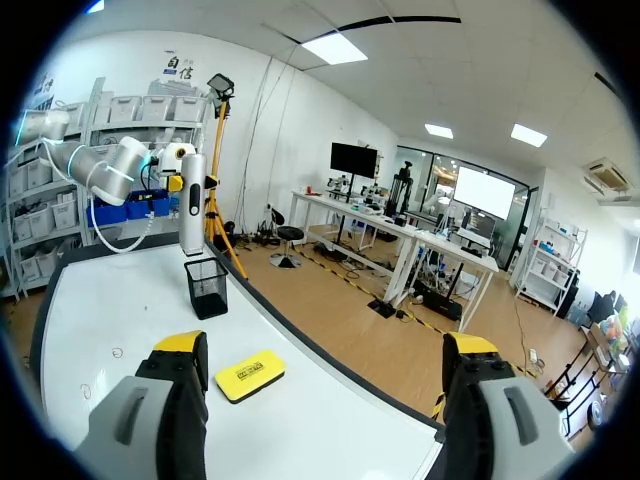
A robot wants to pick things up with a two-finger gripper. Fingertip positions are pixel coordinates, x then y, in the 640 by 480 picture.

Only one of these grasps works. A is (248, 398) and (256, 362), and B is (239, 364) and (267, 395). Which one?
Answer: B

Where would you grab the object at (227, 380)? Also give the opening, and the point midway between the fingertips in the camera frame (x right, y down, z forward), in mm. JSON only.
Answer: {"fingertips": [[237, 360], [270, 398]], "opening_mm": 89, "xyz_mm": [-112, 207, 264]}

